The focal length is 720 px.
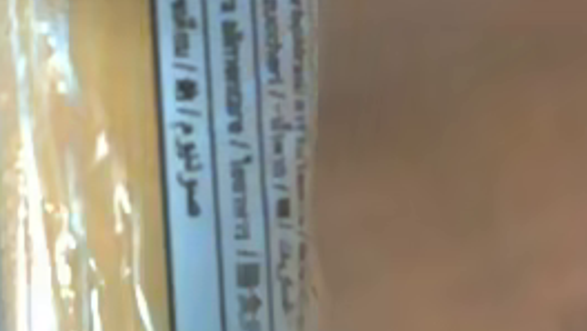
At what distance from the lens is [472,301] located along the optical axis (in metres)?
0.494

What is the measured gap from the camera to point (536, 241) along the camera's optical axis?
1.682 feet

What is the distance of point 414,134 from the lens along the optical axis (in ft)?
1.750

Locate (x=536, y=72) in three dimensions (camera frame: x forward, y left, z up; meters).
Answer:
(0.560, -0.173, 0.069)

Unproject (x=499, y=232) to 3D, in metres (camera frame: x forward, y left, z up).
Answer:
(0.513, -0.134, -0.044)

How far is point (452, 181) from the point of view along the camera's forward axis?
523 mm

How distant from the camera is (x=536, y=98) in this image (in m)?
0.553

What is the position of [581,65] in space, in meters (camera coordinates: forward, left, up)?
(0.566, -0.206, 0.074)

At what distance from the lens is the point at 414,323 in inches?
19.06

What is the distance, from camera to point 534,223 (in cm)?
51.7

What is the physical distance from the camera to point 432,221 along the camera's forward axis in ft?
1.676

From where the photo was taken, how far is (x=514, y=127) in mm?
542
